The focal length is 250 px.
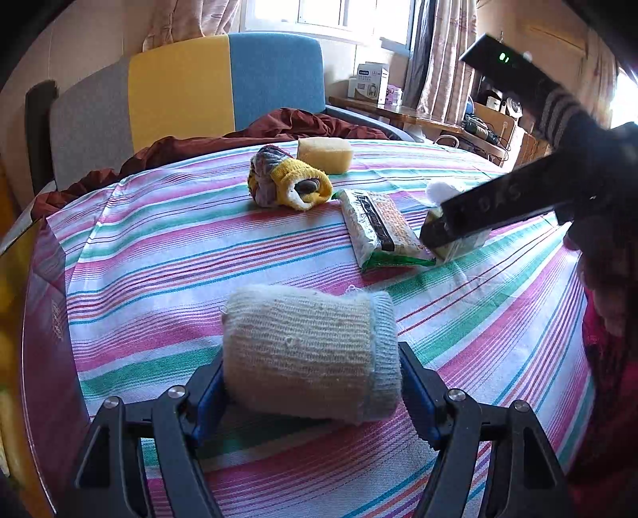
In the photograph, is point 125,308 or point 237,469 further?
point 125,308

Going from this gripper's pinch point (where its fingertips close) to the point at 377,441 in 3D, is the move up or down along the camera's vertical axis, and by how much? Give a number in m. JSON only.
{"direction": "down", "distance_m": 0.037}

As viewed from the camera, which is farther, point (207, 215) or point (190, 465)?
point (207, 215)

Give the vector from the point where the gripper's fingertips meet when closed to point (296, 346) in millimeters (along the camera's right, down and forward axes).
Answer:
(-7, -11, -49)

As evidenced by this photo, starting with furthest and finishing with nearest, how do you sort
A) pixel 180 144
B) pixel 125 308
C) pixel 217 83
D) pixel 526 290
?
1. pixel 217 83
2. pixel 180 144
3. pixel 526 290
4. pixel 125 308

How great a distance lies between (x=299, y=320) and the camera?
8.7 cm

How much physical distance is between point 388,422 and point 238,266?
0.129m

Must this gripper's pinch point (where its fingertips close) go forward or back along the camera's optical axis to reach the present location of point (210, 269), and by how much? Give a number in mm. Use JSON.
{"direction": "forward", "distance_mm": 23}

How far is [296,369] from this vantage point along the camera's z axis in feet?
0.259

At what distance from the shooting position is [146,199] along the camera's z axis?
0.220 m

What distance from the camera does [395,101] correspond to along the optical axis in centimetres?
104.6

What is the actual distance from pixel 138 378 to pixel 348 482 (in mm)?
113

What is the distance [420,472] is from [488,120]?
2.250 metres

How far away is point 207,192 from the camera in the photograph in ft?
0.753

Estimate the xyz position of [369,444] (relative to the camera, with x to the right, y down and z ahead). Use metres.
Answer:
(0.023, 0.072, 0.087)

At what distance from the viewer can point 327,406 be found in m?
0.079

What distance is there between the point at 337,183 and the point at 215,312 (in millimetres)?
202

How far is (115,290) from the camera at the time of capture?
13.2 cm

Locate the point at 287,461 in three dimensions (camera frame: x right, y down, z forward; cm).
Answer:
(-1.2, 7.5, 8.0)

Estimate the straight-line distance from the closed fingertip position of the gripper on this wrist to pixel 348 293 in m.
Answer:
0.038

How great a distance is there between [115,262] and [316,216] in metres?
0.181

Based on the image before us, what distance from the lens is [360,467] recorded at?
0.079m

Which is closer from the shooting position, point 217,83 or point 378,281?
point 378,281

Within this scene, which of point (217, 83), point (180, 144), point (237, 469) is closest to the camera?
point (237, 469)

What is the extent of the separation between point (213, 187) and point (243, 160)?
3.40 inches

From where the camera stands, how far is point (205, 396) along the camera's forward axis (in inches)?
2.75

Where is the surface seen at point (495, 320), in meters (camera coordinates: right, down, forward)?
(0.127, 0.030, 0.140)
